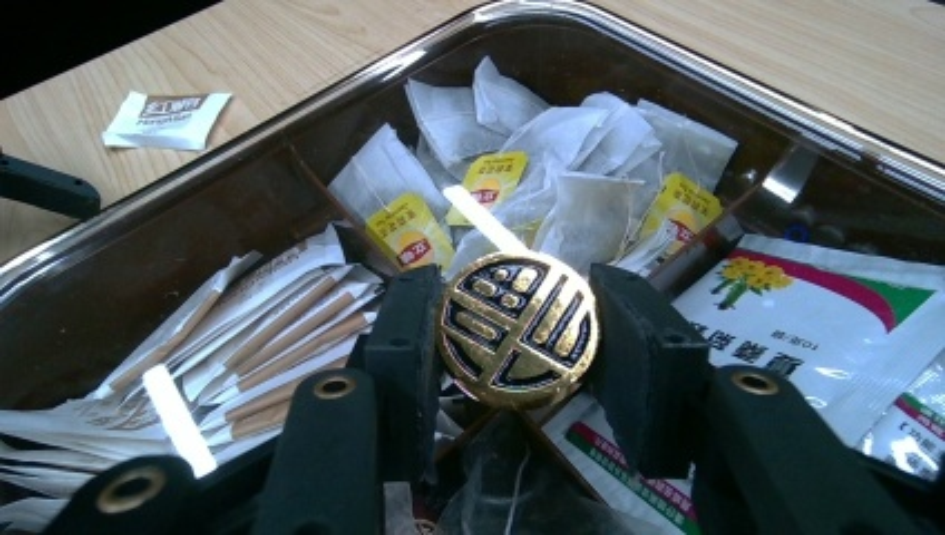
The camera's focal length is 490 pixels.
To grasp the round gold-and-black disc, the gripper must open about 3 cm.
The image puts the round gold-and-black disc at a depth of 8 cm.
